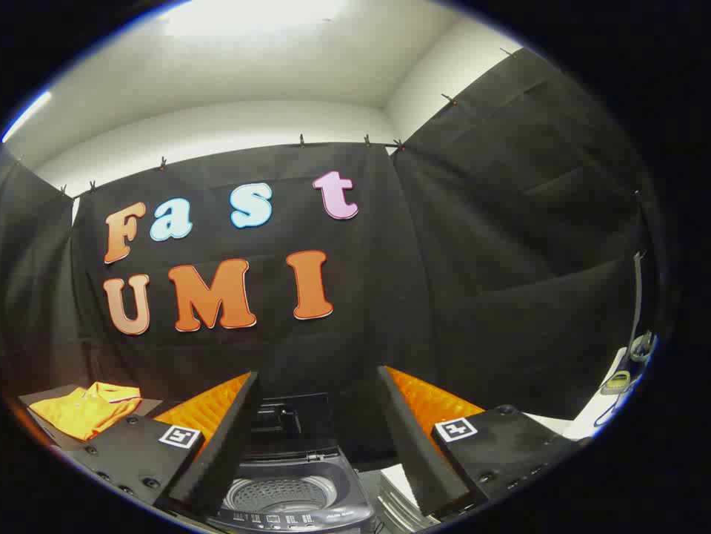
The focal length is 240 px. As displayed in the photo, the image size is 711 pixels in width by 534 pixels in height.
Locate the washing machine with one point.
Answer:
(289, 495)

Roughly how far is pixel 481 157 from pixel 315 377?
1.330 metres

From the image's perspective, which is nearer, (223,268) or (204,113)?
(223,268)

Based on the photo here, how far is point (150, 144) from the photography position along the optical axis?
1.139 m

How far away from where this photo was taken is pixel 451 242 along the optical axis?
1.063 metres

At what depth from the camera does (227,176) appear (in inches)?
39.30

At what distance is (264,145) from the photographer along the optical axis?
1.131 m

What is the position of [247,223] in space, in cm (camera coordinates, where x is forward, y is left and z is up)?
(98.7, 48.1, 23.0)

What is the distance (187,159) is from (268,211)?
69.0 centimetres

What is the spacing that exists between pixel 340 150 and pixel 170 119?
5.726 ft

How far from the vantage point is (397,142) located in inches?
53.29

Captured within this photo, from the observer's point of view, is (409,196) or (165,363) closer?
(165,363)

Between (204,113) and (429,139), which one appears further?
(204,113)

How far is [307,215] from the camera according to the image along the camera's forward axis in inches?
42.40

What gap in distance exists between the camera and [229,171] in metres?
1.007

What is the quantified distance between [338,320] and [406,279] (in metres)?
0.392

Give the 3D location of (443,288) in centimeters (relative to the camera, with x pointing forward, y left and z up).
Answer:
(109.4, -42.7, -11.7)

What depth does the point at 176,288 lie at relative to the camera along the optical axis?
830 millimetres
